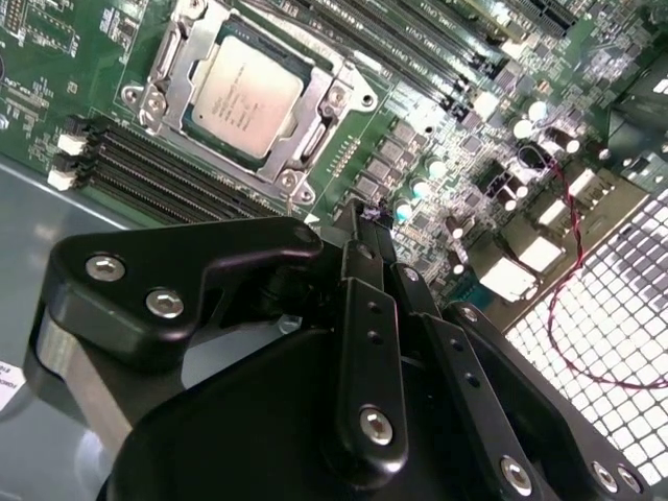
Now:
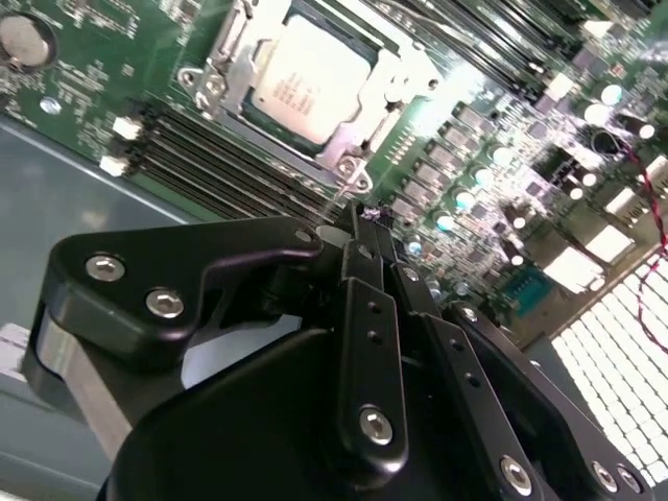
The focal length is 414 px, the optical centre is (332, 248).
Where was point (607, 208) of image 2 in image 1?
[541, 219]
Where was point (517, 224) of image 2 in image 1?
[455, 235]
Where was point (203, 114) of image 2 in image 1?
[147, 129]
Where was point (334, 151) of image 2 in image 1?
[275, 165]
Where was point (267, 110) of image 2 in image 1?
[207, 126]
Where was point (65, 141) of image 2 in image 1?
[16, 155]
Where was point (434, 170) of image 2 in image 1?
[373, 183]
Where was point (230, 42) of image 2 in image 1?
[167, 61]
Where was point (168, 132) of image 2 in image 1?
[114, 146]
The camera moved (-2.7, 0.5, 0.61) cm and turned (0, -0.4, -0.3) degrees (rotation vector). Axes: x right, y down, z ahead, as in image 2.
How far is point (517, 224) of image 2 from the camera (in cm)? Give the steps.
In image 1: (455, 235)
Lens distortion: small
Corrected for the turn = (455, 235) rotated by (0, 0.4, 0.3) degrees = (458, 236)
Disparity in x = 458 - 517 = -59 px
Pixels from centre = 458 - 332 = 126 px
Depth = (focal length * move right - pixels from centre * move ahead) / disparity = (414 * (-2.7) - 126 * 0.61) / (-59) = (-1117.8 - 76.86) / (-59) = -1194.66 / (-59) = 20.2 cm
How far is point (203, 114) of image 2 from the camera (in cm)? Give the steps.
In image 1: (147, 129)
Lens distortion: small
Corrected for the turn = (147, 129) rotated by (0, 0.4, 0.3) degrees = (151, 128)
Disparity in x = 151 - 203 = -52 px
Pixels from centre = 151 - 332 = -181 px
Depth = (focal length * move right - pixels from centre * move ahead) / disparity = (414 * (-2.7) - (-181) * 0.61) / (-52) = (-1117.8 - (-110.41)) / (-52) = -1007.39 / (-52) = 19.4 cm
